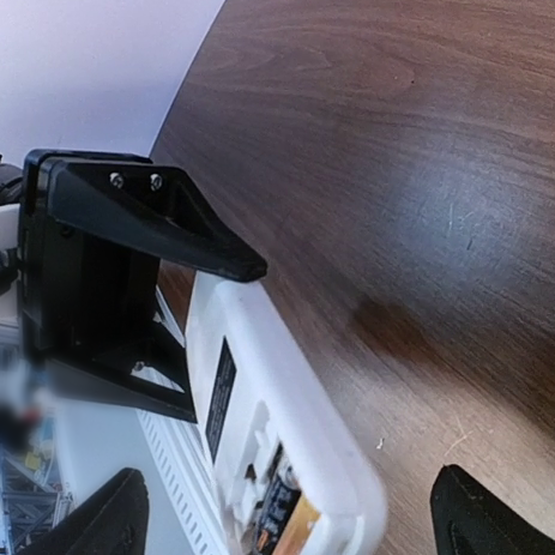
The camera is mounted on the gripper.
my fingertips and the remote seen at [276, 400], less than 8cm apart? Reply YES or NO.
YES
